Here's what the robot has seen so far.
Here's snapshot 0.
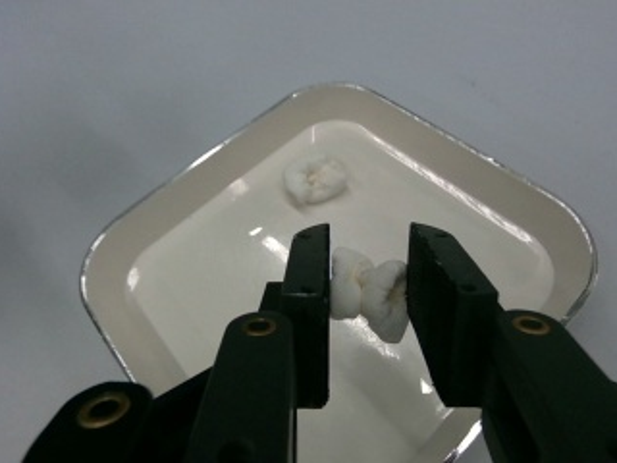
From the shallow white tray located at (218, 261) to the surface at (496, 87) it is 16.0 cm.
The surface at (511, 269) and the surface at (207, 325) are 11.7 cm apart.
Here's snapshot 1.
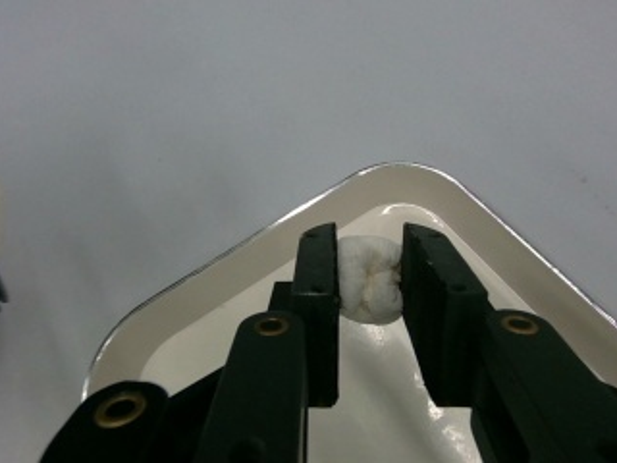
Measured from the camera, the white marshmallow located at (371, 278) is 9.4 cm away.
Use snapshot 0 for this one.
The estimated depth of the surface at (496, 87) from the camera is 20.6 cm.
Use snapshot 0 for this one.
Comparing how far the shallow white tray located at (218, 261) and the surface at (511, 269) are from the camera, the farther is the shallow white tray located at (218, 261).
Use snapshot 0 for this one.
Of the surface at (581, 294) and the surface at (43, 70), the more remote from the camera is the surface at (43, 70).
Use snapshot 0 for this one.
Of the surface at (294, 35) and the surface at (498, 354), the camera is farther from the surface at (294, 35).
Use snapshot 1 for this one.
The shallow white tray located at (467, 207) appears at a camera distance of 15.0 cm.
